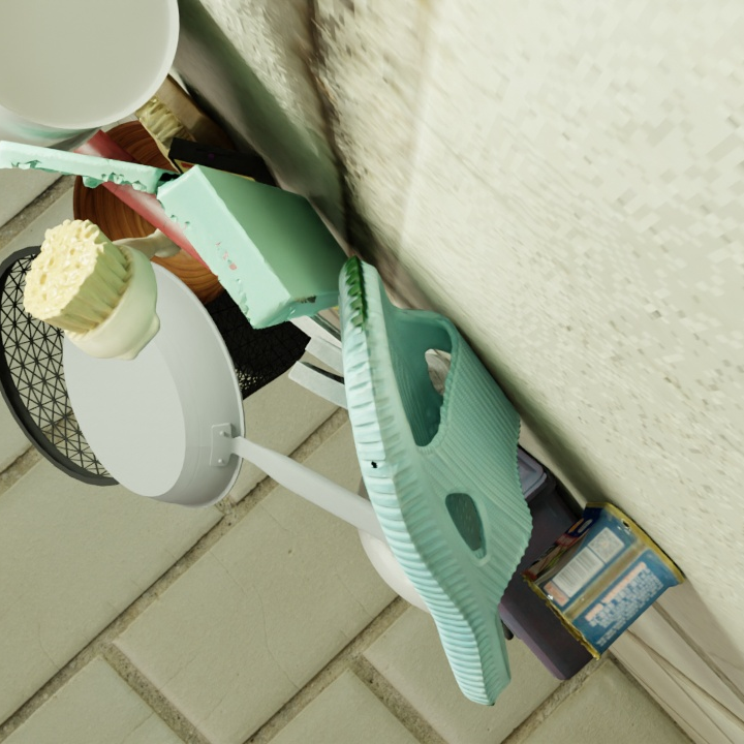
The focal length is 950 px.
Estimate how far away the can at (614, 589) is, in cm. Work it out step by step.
Edges: (555, 614), (646, 532)
Physical size ~ 6.4 cm
Apparent size = sqrt((646 - 555)**2 + (614 - 532)**2) = 122 px
Distance from the camera = focal length * physical size / apparent size = 950 * 6.4 / 122 = 49.8 cm
